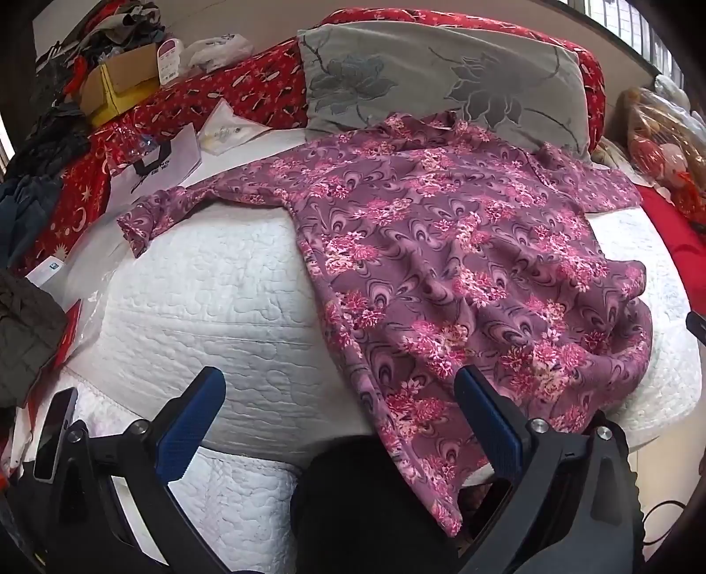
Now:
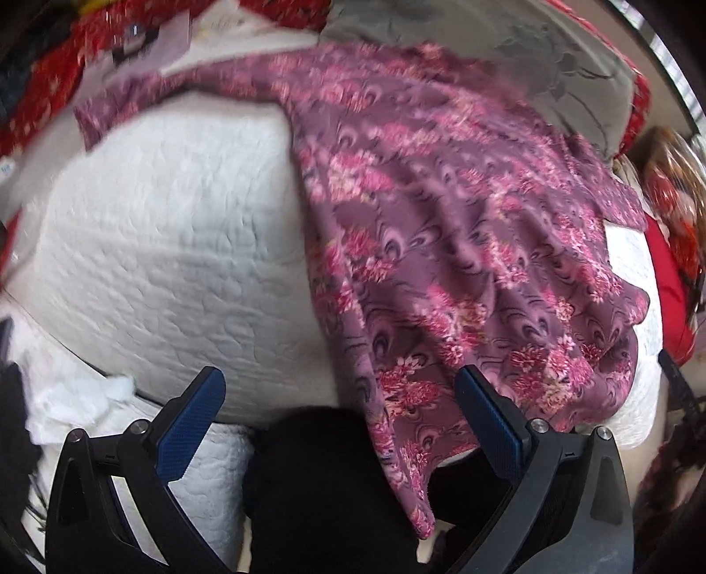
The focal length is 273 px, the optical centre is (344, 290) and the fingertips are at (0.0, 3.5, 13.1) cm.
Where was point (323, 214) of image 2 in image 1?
[321, 285]
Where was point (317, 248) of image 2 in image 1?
[322, 310]
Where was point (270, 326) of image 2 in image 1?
[300, 373]
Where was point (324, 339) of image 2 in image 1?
[340, 375]
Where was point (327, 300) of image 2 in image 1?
[333, 343]
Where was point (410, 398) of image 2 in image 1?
[421, 415]
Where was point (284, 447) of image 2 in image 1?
[322, 468]
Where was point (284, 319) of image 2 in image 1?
[310, 366]
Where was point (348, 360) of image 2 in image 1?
[353, 383]
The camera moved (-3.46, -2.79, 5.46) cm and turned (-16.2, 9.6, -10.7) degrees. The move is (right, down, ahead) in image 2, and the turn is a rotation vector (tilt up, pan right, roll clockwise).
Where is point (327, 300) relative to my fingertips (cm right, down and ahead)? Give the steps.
Same point in image 1: (333, 343)
Lens distortion: small
With the camera's turn undone = (333, 343) rotated by (16.2, -9.6, 10.7) degrees = (284, 258)
Shift in x = 284 - 327 = -43 px
Pixels from centre = 284 - 344 = -60 px
Depth = (focal length · move right - pixels from centre · move ahead) / shift = (273 · (-3.46) - (-60) · 5.46) / (-43) = (-944.58 - (-327.6)) / (-43) = -616.98 / (-43) = 14.3 cm
Right of the camera = (x - centre x) · depth / focal length = (327 - 344) · 14.3 / 273 = -0.9 cm
Down from the camera = (y - centre y) · depth / focal length = (300 - 290) · 14.3 / 273 = 0.5 cm
Offset = (right, down, depth) - fingertips = (-0.9, 0.5, 14.3) - (0.0, 3.5, 13.1) = (-0.9, -3.0, 1.2) cm
Would the fingertips close on that exact spot? no
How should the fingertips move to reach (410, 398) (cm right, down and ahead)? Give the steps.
Same point in image 1: (421, 415)
Lens distortion: too large to triangulate
Depth by eye ≈ 18.3 cm
Right of the camera ≈ 4.8 cm
Down from the camera ≈ 7.9 cm
Offset = (right, down, depth) - fingertips = (4.8, 7.9, 18.3) - (0.0, 3.5, 13.1) = (4.8, 4.4, 5.2) cm
Would the fingertips close on that exact spot? no
